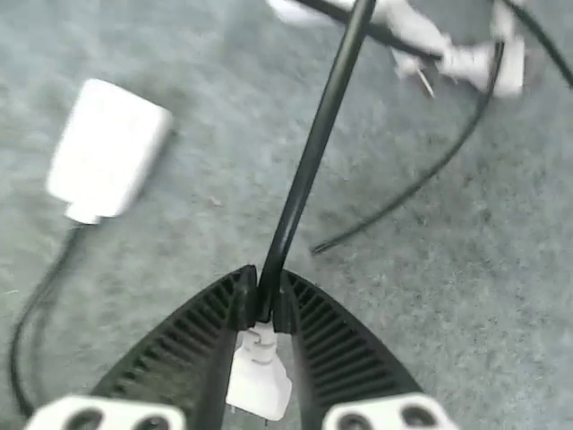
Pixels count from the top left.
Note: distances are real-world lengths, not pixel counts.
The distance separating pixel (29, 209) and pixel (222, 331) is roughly 12.9 centimetres.
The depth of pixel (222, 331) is 9.9 centimetres.
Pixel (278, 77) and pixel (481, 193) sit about 11.3 centimetres from each other.
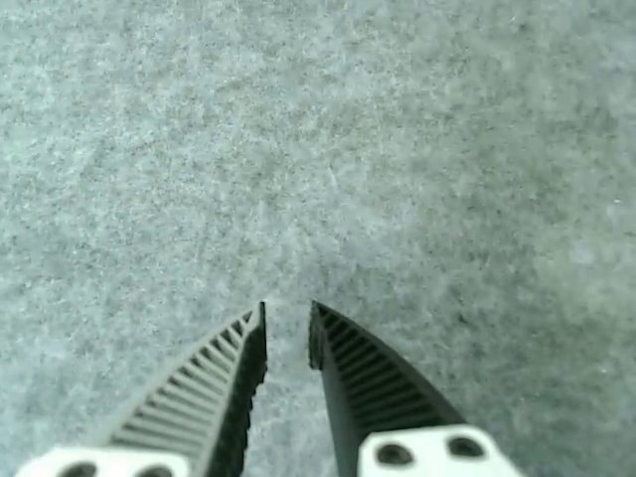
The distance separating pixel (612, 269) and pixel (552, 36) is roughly 9.7 centimetres.
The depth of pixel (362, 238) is 17.2 centimetres.
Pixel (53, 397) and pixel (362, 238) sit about 13.1 centimetres from each other.
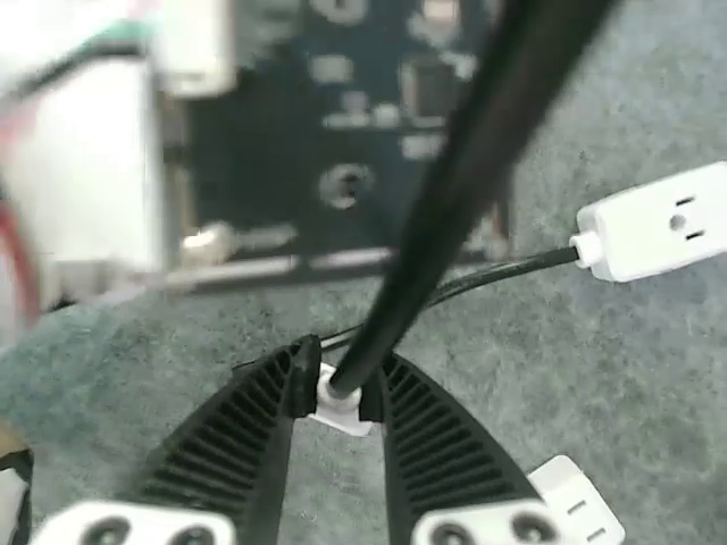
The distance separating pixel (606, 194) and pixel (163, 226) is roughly 17.8 centimetres.
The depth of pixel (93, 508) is 7.2 centimetres.
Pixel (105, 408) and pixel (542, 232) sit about 17.6 centimetres from each other.
